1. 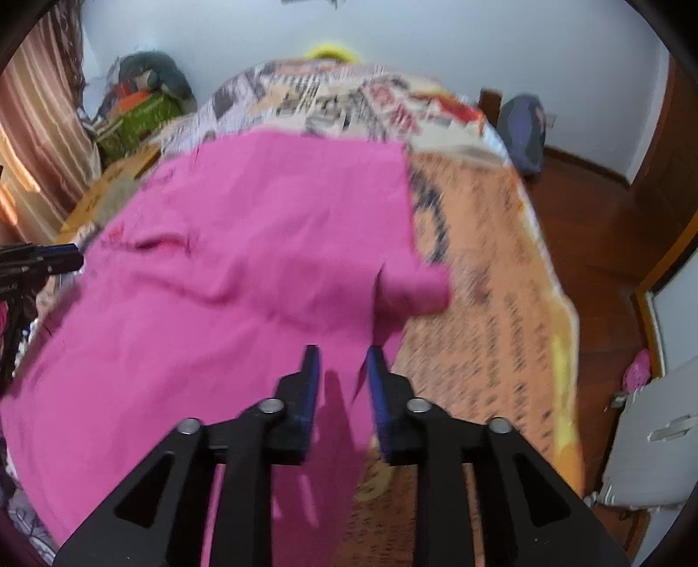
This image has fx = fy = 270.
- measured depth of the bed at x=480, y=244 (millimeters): 206
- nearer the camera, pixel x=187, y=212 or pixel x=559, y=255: pixel x=187, y=212
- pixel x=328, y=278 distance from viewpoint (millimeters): 141
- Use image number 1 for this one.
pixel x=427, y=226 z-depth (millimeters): 219
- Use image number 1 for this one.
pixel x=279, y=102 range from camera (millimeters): 474
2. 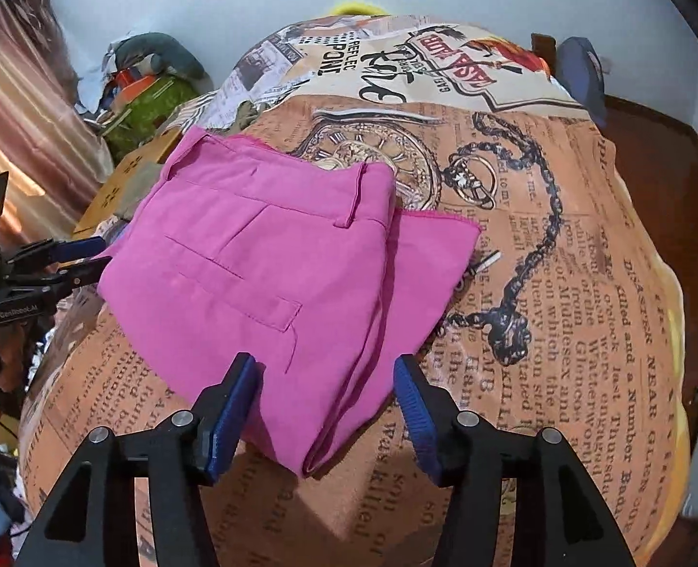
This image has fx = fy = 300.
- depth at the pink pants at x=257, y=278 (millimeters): 143
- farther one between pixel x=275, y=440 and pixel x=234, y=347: pixel x=234, y=347
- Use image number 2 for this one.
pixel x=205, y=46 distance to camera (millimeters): 1105
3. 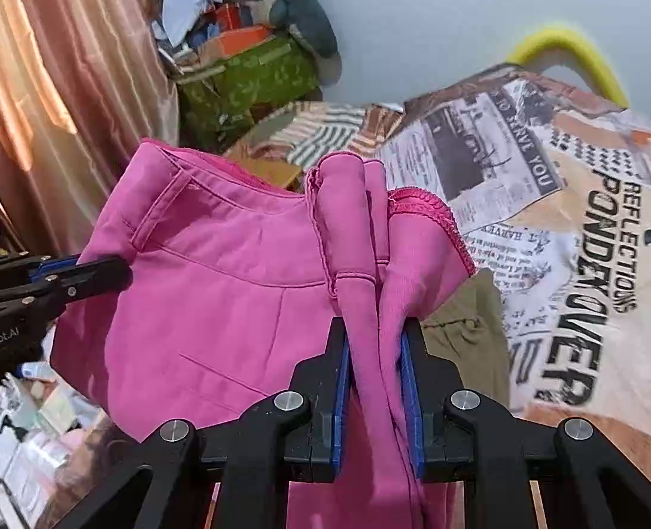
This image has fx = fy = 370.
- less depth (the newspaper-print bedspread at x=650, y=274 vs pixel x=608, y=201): newspaper-print bedspread at x=650, y=274
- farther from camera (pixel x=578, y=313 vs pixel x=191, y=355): pixel x=578, y=313
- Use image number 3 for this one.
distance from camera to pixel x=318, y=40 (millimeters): 1295
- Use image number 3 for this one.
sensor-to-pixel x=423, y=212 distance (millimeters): 133
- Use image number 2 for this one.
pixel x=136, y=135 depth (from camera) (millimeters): 1167
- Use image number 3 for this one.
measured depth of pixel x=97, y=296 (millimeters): 193
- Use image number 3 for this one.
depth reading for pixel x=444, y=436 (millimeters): 71
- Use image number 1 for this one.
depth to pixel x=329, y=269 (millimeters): 140
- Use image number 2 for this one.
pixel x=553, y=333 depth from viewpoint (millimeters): 130
